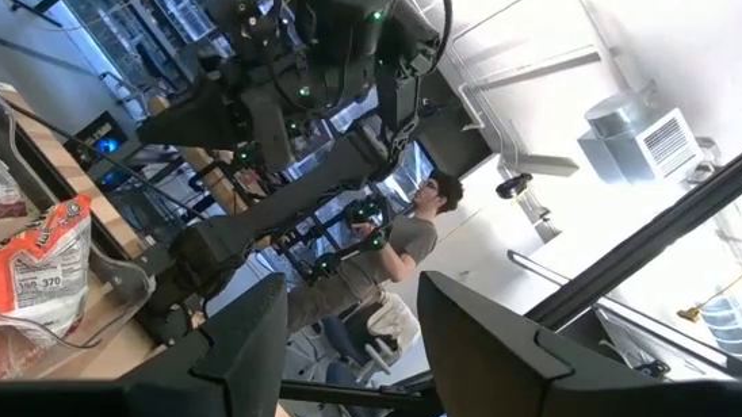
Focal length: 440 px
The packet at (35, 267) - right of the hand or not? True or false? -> false
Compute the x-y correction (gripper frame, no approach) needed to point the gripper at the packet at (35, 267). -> left by 21.9 cm, down by 8.9 cm
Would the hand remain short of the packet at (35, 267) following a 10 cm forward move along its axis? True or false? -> true
